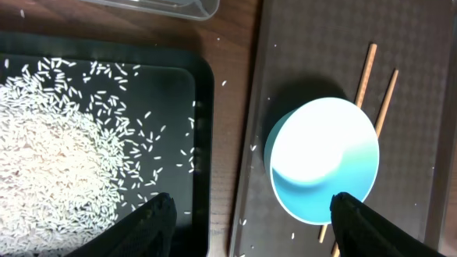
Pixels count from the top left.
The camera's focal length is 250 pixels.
> What side-to-side motion aligns the claw with the bowl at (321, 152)?
Laterally, the bowl lies away from the gripper tips by 7.8 cm to the right.
> How far would the fingers have to move in a straight line to touch the black tray at (172, 82)?
Straight-line range from the fingertips to the black tray at (172, 82): 16.6 cm.
> Advance the TCP 30 cm along its approach direction: would it remain short of the bowl? (Y/N)
N.
